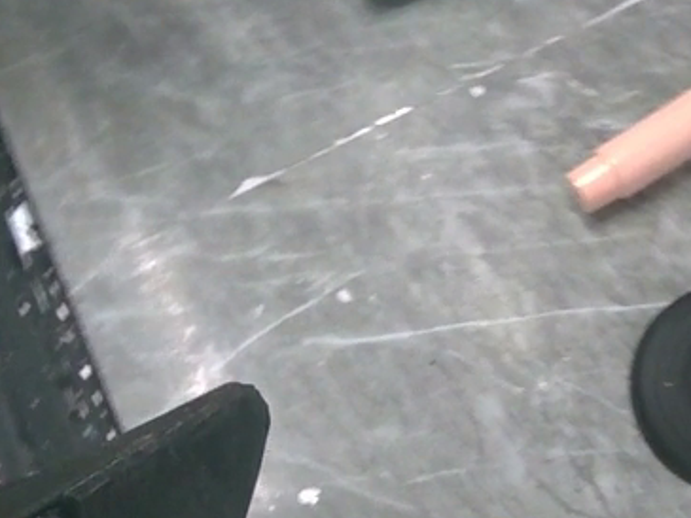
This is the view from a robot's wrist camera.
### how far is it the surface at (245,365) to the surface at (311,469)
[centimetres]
6.7 centimetres

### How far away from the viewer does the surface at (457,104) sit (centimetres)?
48.0 centimetres

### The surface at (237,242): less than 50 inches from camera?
yes

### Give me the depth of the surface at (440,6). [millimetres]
505 millimetres

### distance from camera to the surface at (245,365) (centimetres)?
45.5 centimetres

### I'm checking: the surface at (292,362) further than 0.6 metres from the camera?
no

